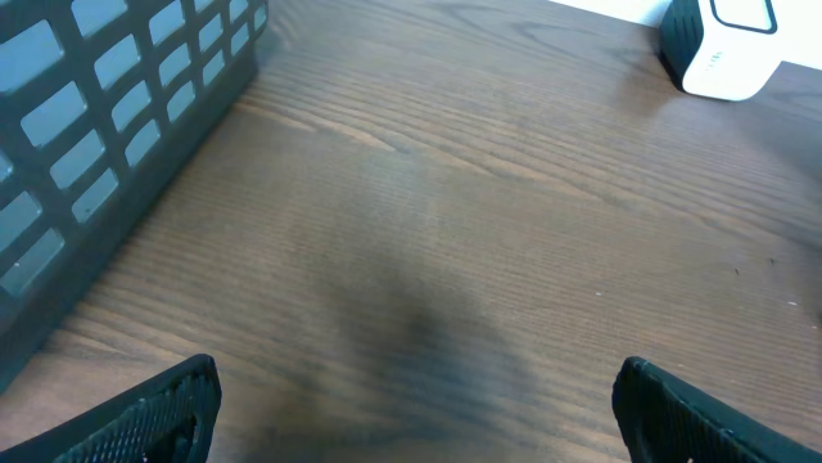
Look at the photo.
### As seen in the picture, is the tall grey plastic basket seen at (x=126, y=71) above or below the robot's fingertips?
The tall grey plastic basket seen at (x=126, y=71) appears above the robot's fingertips in the picture.

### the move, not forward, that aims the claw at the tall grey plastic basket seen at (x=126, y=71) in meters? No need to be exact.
Go 0.12 meters to the left and 0.06 meters up.

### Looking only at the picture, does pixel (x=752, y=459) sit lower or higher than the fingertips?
Pixel (x=752, y=459) is lower in the picture.

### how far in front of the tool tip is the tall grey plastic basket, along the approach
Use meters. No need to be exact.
Still 0.11 meters.

